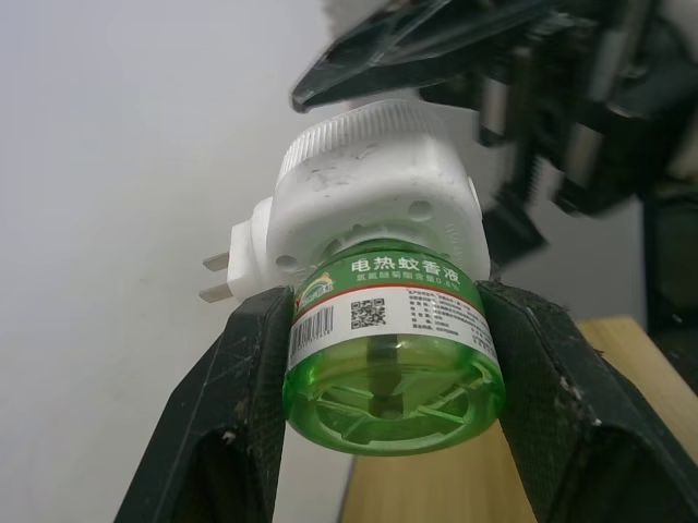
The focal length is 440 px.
Could you tell me the width of the green liquid bottle? A rough figure will do. Answer: 4 centimeters
